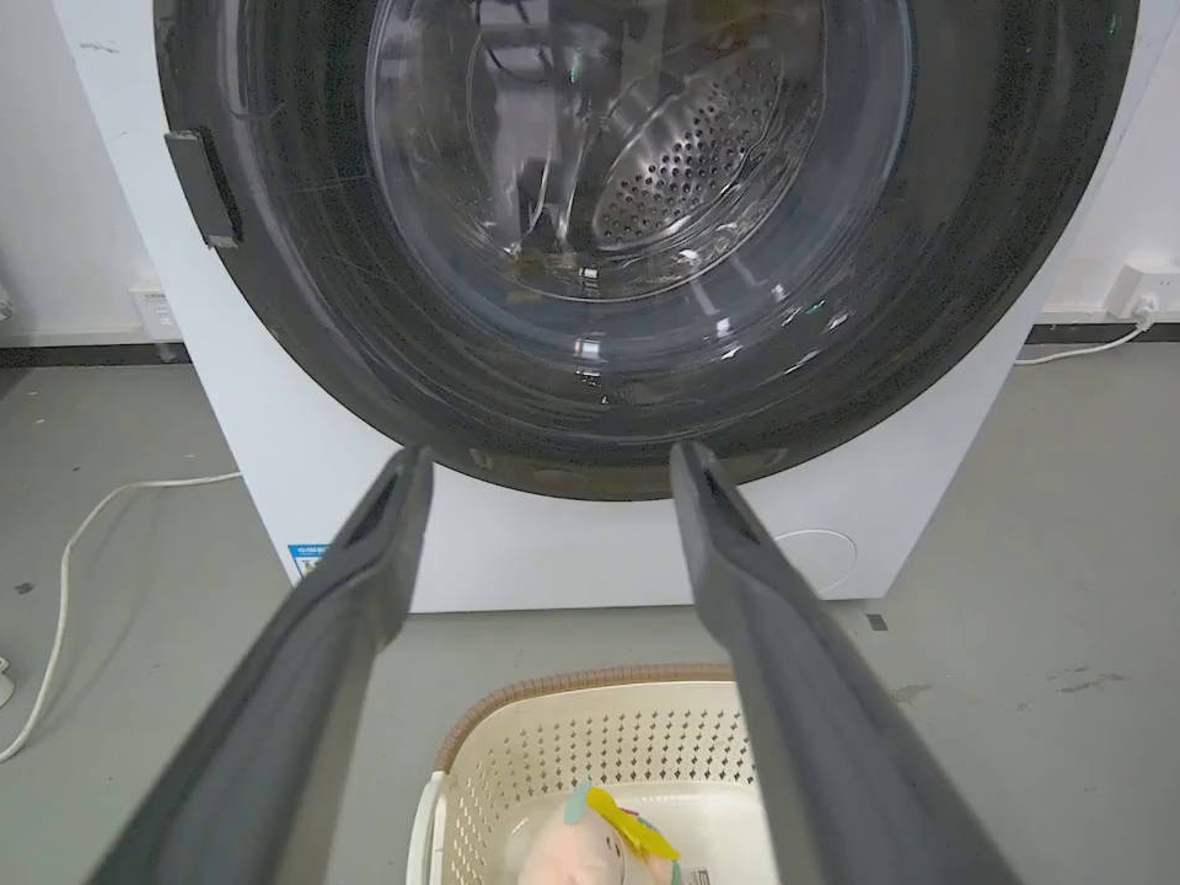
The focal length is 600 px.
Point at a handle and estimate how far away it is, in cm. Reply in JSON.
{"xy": [203, 186], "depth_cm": 30.6}
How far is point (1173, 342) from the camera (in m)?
1.055
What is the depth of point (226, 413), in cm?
44.5
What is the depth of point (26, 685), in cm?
59.3
